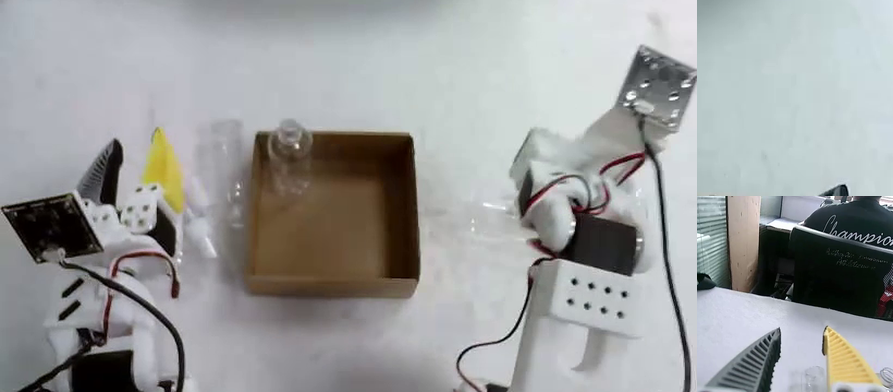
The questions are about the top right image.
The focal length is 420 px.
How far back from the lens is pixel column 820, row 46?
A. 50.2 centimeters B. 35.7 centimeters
B. 35.7 centimeters
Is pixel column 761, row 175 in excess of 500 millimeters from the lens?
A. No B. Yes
A. No
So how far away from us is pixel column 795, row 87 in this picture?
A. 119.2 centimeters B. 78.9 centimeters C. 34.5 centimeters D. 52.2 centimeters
C. 34.5 centimeters
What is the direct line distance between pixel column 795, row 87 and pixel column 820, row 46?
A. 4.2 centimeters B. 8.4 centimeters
A. 4.2 centimeters
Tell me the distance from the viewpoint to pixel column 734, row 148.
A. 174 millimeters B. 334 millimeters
B. 334 millimeters
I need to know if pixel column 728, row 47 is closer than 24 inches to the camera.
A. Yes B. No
A. Yes
